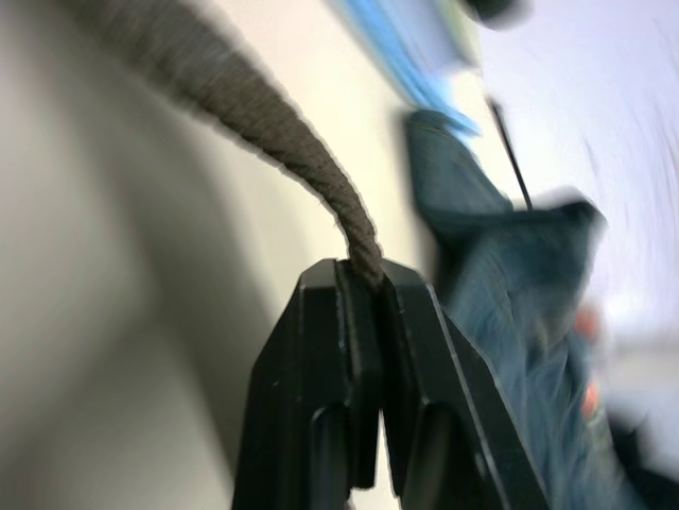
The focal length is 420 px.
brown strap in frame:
YES
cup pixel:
Not visible
